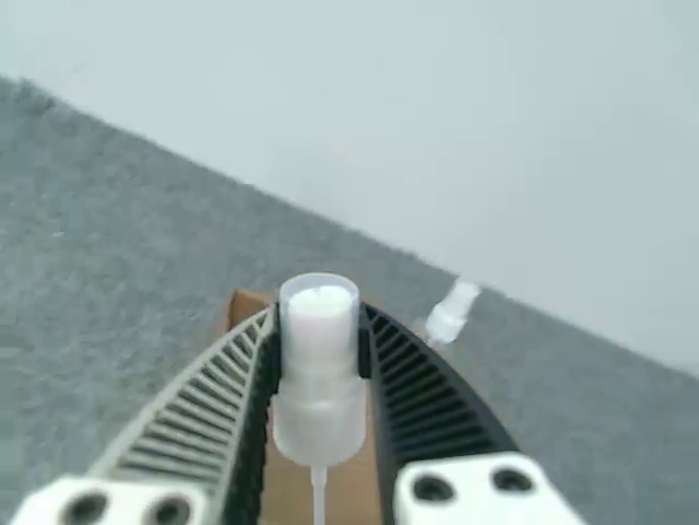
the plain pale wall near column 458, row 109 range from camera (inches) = 17.7
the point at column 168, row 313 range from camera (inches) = 13.9
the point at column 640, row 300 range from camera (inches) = 22.8
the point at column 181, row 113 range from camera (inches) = 19.1
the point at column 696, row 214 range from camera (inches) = 19.5
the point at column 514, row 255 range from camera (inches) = 21.9
